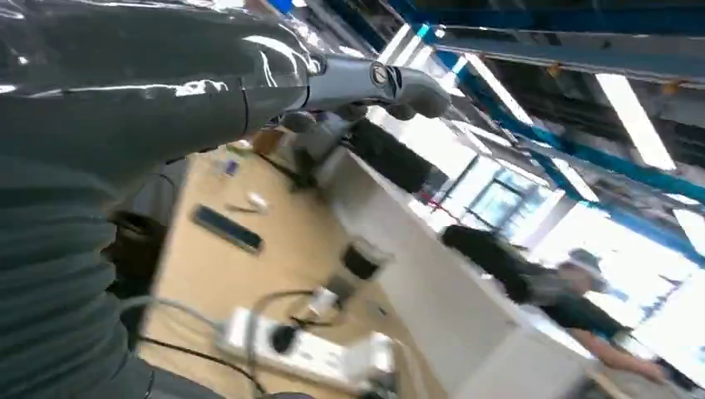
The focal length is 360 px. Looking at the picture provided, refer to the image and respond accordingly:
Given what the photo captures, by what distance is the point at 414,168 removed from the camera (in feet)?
3.089

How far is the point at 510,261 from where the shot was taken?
0.492 meters

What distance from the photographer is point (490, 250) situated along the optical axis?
1.687 feet
